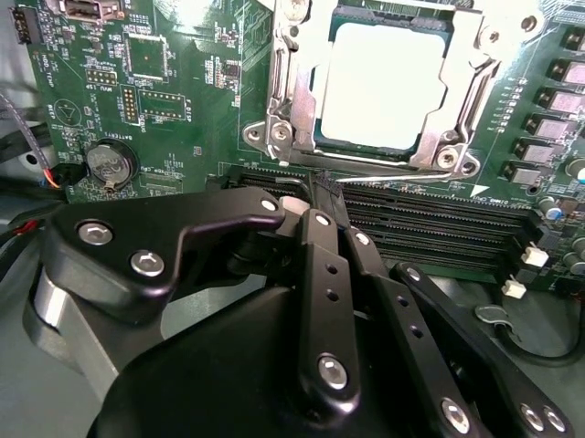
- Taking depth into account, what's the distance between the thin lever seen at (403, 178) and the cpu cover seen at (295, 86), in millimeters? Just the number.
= 62
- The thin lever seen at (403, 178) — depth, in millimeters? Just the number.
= 161
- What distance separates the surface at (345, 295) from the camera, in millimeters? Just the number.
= 86
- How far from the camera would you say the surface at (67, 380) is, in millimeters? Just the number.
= 126
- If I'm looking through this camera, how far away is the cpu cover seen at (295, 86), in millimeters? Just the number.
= 139
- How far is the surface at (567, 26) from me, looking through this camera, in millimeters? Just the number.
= 125
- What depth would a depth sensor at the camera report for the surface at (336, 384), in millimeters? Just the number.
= 62
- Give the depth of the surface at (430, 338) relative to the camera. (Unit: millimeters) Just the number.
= 84
